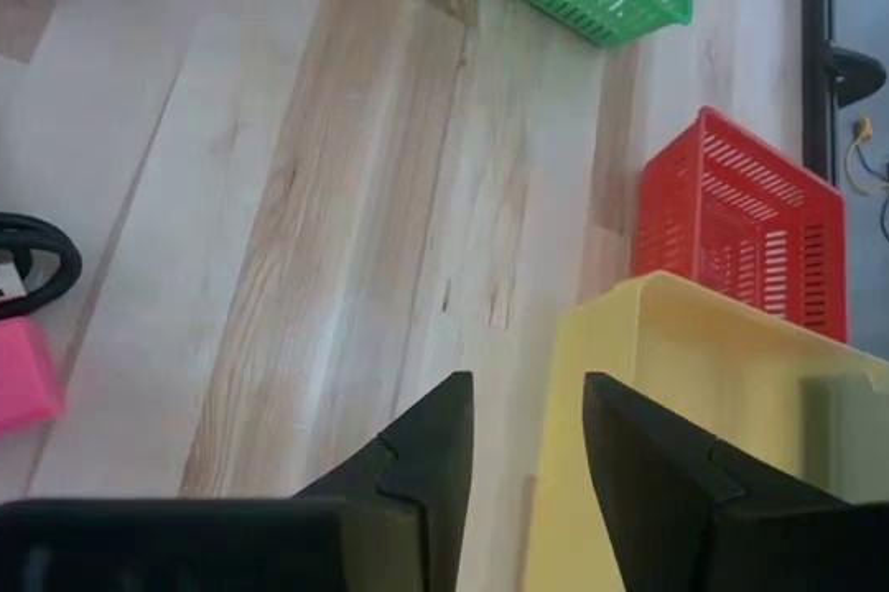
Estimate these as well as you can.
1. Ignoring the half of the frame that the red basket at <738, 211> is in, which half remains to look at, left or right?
left
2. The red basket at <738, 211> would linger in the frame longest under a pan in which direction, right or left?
right
